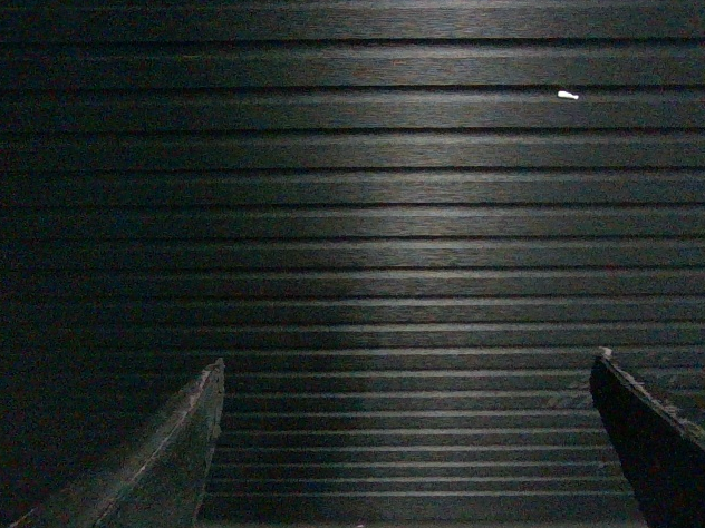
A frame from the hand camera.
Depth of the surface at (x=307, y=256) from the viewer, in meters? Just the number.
0.295
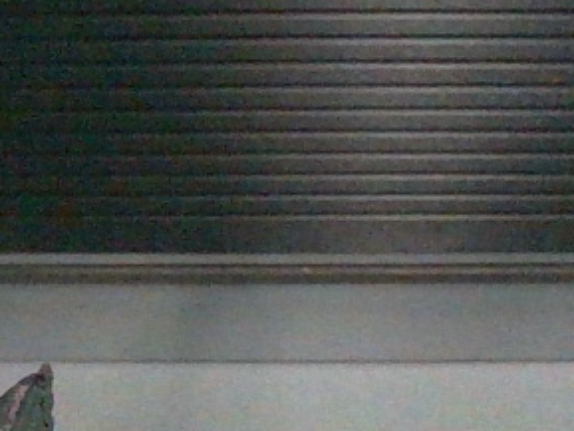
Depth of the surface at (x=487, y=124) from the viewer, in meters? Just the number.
0.736
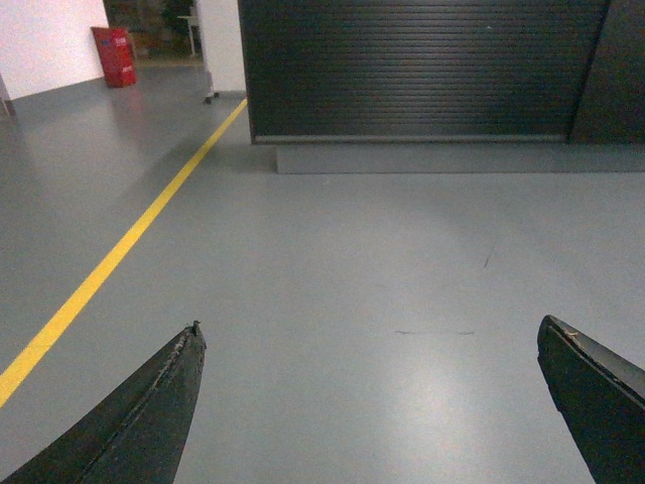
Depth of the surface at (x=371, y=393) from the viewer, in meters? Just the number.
0.788
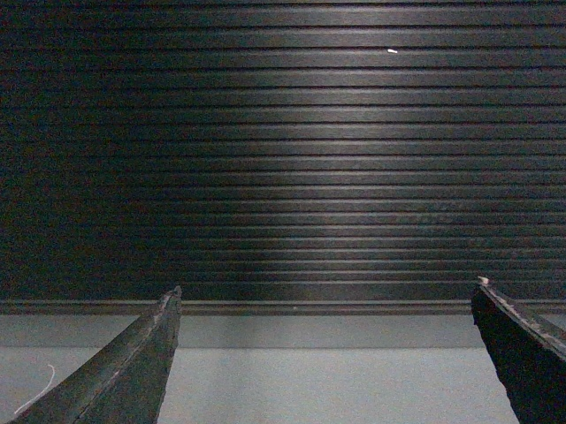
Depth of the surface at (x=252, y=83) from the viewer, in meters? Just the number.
0.446
